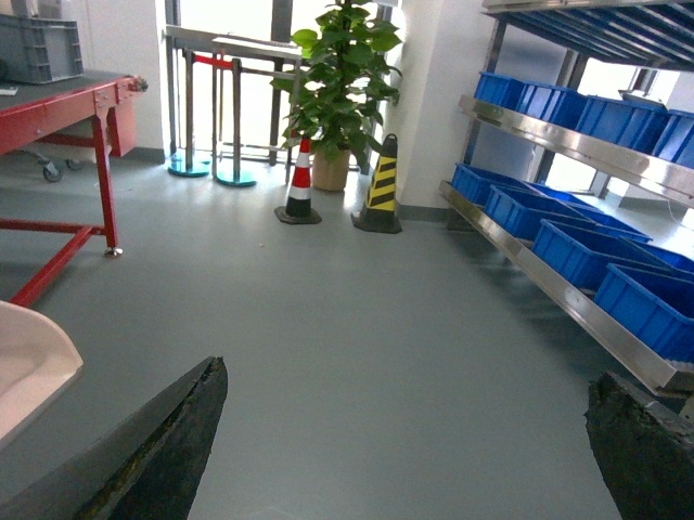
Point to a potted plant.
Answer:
(338, 88)

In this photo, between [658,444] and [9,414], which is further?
[9,414]

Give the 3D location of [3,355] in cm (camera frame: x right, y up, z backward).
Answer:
(-19.4, -4.8, -23.7)

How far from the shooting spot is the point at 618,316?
156.5cm

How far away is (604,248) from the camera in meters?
2.114

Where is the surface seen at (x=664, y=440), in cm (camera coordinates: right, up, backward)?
(5.2, -2.9, -7.3)

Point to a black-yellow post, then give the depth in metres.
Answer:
[380, 190], 2.910 metres

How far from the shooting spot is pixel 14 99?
1.369 m

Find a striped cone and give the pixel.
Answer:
[300,184]

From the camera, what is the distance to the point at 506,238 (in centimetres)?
223.1

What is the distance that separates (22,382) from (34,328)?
0.033 m

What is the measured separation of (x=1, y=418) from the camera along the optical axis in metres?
0.212

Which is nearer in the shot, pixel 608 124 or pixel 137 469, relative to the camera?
pixel 137 469

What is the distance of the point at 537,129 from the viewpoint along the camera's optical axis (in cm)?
202.1

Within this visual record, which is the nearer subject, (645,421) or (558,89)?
(645,421)

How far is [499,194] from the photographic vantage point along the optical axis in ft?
7.758

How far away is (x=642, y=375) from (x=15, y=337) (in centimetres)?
167.0

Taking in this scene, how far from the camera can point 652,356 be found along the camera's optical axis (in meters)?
1.402

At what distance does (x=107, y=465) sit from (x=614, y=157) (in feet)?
6.104
